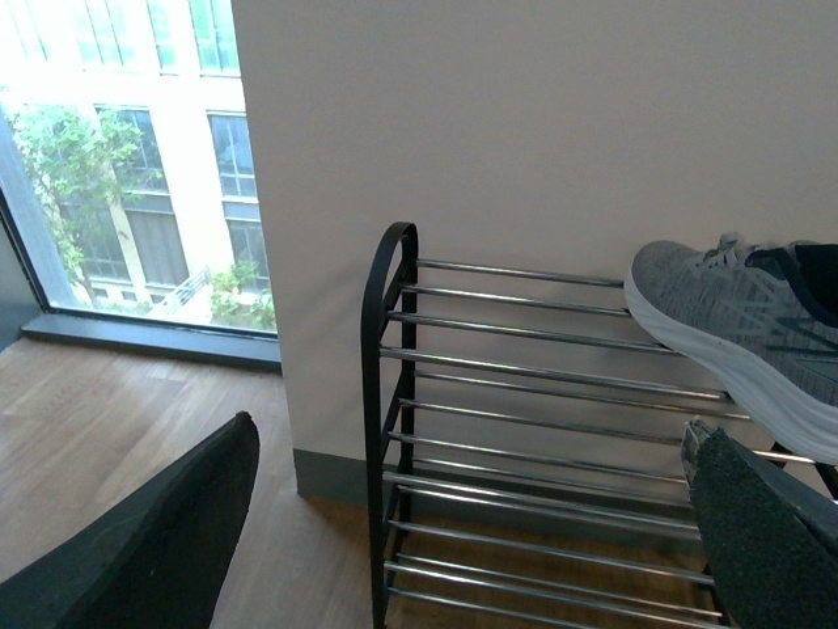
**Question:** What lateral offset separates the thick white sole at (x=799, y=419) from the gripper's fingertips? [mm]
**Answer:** 240 millimetres right

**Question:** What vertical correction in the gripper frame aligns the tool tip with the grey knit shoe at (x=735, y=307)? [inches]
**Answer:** 4.4 inches down

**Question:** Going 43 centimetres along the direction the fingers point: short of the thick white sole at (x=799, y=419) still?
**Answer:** no

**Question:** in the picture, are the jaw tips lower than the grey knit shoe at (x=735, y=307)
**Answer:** yes

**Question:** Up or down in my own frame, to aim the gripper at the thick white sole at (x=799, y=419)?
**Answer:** down

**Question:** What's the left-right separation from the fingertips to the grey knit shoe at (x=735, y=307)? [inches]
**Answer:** 8.8 inches right

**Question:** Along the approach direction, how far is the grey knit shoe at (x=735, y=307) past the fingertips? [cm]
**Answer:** roughly 25.5 centimetres

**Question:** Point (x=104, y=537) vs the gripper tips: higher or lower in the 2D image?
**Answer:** lower

